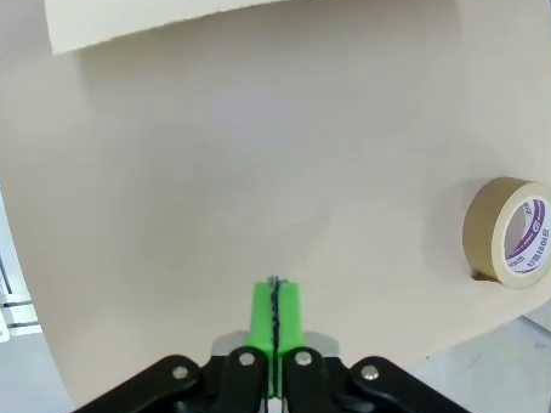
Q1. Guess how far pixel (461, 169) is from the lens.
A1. 16.0 inches

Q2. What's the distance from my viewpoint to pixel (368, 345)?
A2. 16.5 inches

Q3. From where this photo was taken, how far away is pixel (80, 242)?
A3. 13.6 inches

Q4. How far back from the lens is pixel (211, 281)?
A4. 14.7 inches

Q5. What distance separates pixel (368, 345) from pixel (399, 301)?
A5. 2.1 inches

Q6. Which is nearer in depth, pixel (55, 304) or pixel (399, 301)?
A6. pixel (55, 304)

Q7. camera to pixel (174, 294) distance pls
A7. 14.6 inches

